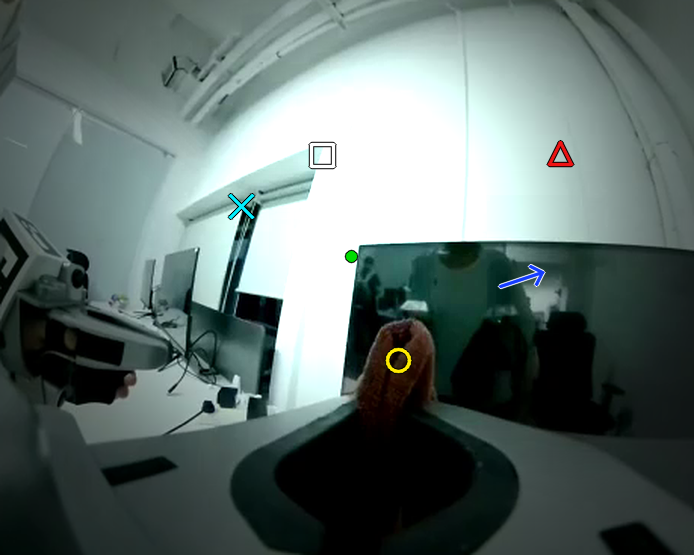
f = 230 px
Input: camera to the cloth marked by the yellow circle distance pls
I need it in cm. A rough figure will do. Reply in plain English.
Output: The cloth marked by the yellow circle is at a depth of 9cm.
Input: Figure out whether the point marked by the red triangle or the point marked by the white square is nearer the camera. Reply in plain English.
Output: Measured from the camera, the closer of the point marked by the white square and the point marked by the red triangle is the point marked by the red triangle.
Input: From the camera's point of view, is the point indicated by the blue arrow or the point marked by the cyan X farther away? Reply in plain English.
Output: Seen from the camera, of the point marked by the cyan X and the point indicated by the blue arrow the further one is the point marked by the cyan X.
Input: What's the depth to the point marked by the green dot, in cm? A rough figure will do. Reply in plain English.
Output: The point marked by the green dot sits 70cm from the camera.
